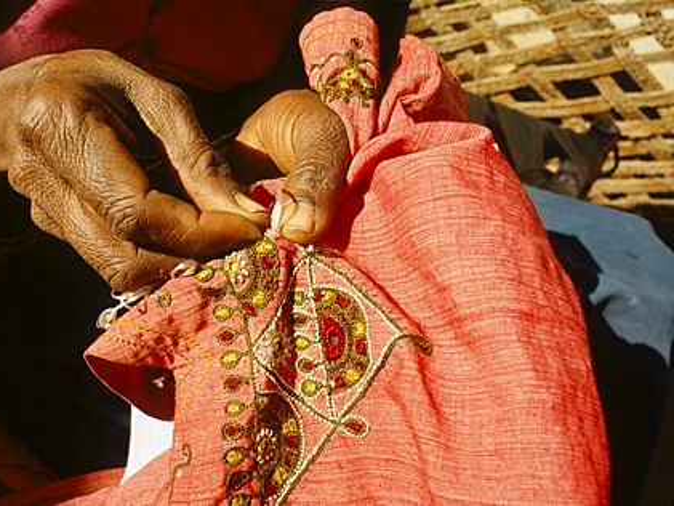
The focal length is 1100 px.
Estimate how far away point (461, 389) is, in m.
0.43
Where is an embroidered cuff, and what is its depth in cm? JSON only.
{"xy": [341, 56], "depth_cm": 53.5}
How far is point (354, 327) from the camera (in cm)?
44.7
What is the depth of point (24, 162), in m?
0.46
